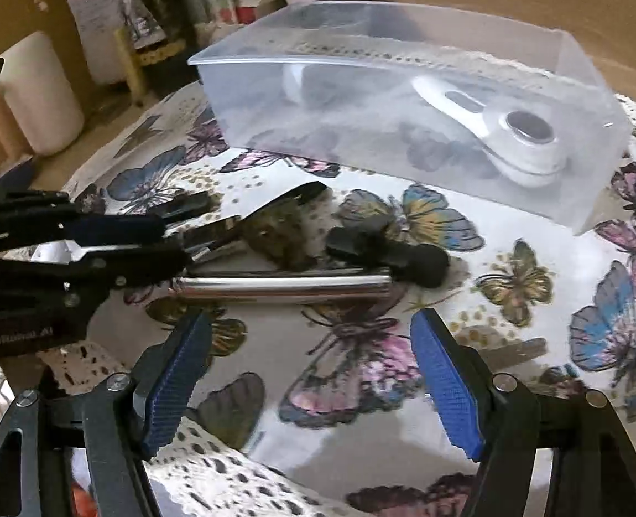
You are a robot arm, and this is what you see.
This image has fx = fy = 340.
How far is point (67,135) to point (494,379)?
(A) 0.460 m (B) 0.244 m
A
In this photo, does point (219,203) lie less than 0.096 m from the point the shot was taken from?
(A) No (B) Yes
A
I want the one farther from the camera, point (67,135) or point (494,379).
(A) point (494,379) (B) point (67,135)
B
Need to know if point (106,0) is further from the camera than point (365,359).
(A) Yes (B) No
A
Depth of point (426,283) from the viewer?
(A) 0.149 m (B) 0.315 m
A
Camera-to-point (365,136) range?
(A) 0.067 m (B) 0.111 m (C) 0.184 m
C
